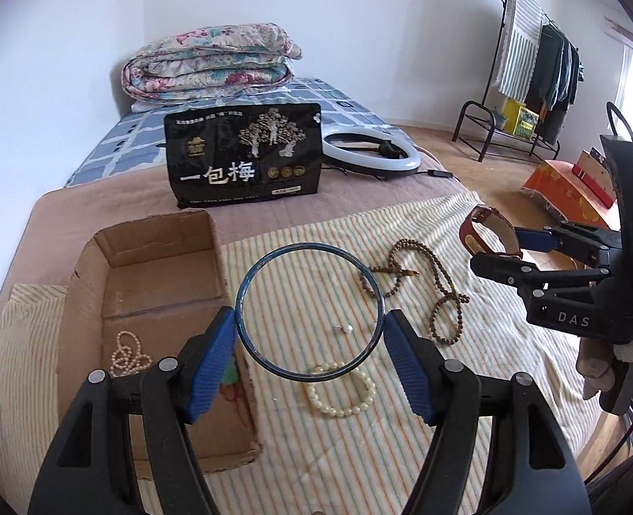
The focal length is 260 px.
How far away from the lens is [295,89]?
3.486 feet

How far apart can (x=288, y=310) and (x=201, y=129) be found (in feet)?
0.90

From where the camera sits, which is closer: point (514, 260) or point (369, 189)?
point (514, 260)

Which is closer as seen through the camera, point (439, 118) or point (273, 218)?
point (273, 218)

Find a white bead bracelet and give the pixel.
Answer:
(342, 398)

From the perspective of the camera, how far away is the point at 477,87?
1.58 metres

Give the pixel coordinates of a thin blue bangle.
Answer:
(307, 244)

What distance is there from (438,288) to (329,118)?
2.142 ft

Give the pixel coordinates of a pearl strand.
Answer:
(126,356)

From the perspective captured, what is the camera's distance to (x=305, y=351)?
9.78 inches

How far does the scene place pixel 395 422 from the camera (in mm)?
206

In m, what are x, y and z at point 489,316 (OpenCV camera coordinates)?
(0.232, 0.082, 0.293)

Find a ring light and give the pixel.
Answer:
[372, 150]

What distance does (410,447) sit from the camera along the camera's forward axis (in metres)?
0.19

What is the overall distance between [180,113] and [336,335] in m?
0.35

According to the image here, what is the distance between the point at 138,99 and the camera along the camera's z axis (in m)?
0.73

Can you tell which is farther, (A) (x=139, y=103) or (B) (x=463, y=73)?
(B) (x=463, y=73)

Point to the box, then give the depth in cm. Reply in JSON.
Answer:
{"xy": [162, 240], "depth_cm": 28.3}

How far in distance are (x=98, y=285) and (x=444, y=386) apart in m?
0.34

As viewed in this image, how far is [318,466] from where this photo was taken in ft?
0.57

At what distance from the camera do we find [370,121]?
31.33 inches

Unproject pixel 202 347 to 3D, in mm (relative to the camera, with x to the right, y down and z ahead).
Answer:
(-40, 32, 83)

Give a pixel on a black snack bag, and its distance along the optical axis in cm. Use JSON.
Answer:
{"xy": [243, 159], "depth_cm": 35.9}
